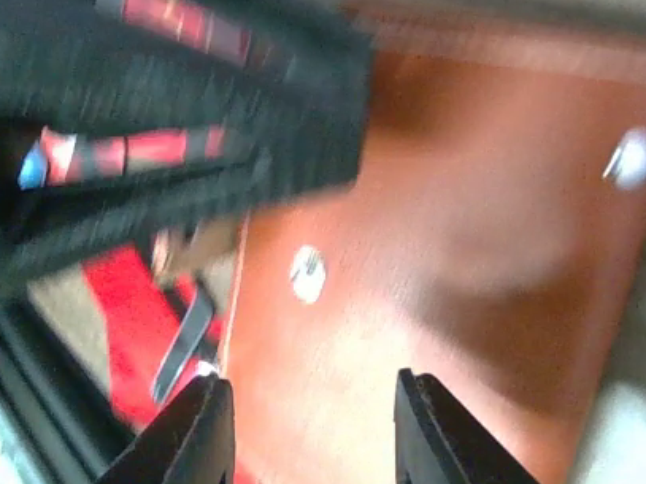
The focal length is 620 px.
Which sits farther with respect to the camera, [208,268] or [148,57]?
[208,268]

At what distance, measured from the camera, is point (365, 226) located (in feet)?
0.41

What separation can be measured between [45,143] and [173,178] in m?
0.17

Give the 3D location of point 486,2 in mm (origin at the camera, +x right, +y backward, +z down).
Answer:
(30, -111, -44)

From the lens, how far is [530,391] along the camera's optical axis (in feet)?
0.35

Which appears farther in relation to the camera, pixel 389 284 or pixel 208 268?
pixel 208 268

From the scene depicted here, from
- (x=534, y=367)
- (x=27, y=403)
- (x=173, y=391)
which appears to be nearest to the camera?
(x=534, y=367)

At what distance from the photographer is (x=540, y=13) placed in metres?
0.10

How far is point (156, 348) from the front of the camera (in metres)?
0.21

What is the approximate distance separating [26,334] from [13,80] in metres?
0.27

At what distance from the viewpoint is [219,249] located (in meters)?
0.15

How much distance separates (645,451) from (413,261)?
49 millimetres

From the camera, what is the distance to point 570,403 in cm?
10.4

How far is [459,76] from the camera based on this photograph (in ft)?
0.34

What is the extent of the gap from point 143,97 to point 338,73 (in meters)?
0.04

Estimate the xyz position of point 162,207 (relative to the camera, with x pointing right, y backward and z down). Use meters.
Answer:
(-0.026, -0.101, -0.006)

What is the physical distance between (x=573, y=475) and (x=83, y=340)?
0.20 metres

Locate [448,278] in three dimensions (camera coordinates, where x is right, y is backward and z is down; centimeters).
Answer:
(2.2, -11.3, 0.6)

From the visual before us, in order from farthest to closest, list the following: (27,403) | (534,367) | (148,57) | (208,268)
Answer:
(27,403), (208,268), (534,367), (148,57)

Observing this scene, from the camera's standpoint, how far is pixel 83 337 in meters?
0.26

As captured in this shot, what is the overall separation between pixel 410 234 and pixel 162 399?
13.1cm

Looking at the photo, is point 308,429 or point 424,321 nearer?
point 424,321

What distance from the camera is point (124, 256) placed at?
0.703ft
